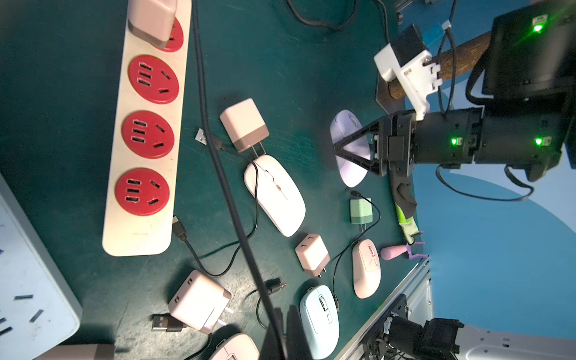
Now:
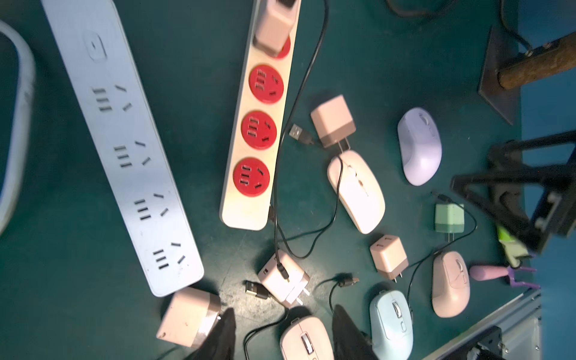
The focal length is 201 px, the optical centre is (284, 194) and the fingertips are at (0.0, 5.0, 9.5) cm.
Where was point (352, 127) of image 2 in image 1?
[265, 131]
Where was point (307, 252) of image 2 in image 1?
[226, 267]
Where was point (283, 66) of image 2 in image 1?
[176, 61]
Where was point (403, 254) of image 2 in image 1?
[324, 250]
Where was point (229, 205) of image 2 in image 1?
[113, 230]
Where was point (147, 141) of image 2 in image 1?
out of view
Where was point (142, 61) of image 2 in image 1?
out of view
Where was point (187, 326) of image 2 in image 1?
out of view
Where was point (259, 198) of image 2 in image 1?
[156, 216]
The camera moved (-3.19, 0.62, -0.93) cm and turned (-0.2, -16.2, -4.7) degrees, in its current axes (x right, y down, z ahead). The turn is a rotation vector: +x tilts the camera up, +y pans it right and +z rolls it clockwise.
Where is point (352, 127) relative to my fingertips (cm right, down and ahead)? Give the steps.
In image 1: (265, 131)
Lens distortion: small
Without the rotation = (265, 131) rotated by (0.2, 16.2, 4.7) degrees = (328, 130)
Disparity in x = 328 - 352 = -24 px
Pixels from centre = 328 - 284 = 44 px
Depth = (focal length * move right - pixels from centre * move ahead) / disparity = (201 * (-3.19) - 44 * (-0.93)) / (-24) = (-641.19 - (-40.92)) / (-24) = -600.27 / (-24) = 25.0 cm
Right of the camera ~ 8.5 cm
Down from the camera ~ -7.9 cm
From the fingertips = (right, down, depth) - fingertips = (8.5, -7.9, 25.0) - (0.0, 5.0, 9.5) = (8.5, -12.9, 15.5) cm
Is that point where the fingertips would close? no
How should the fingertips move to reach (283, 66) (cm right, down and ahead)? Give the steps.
In image 1: (176, 61)
Lens distortion: small
Without the rotation = (176, 61) rotated by (0.2, 16.2, 4.7) degrees = (251, 67)
Disparity in x = 251 - 283 = -32 px
Pixels from centre = 251 - 284 = -33 px
Depth = (focal length * move right - pixels from centre * move ahead) / disparity = (201 * (-3.19) - (-33) * (-0.93)) / (-32) = (-641.19 - 30.69) / (-32) = -671.88 / (-32) = 21.0 cm
Right of the camera ~ 0.0 cm
Down from the camera ~ -12.6 cm
From the fingertips = (right, down, depth) - fingertips = (0.0, -12.6, 21.0) - (0.0, 5.0, 9.5) = (0.0, -17.6, 11.5) cm
Is that point where the fingertips would close? no
